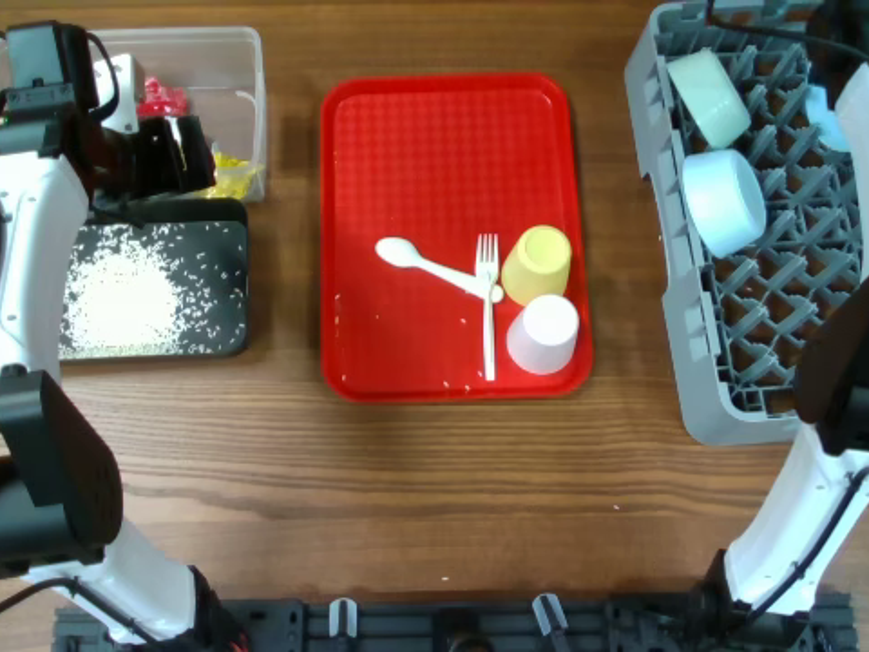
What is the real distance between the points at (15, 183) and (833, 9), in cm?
61.9
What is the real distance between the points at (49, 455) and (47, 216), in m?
0.165
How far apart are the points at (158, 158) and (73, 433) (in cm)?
34.9
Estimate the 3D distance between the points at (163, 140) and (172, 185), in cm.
4.0
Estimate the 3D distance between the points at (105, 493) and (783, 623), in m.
0.533
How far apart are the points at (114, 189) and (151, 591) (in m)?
0.324
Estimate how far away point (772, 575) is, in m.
0.644
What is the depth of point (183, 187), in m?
0.738
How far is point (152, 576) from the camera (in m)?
0.620
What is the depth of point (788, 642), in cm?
68.7
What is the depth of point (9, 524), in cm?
46.3
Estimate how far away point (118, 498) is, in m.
0.513
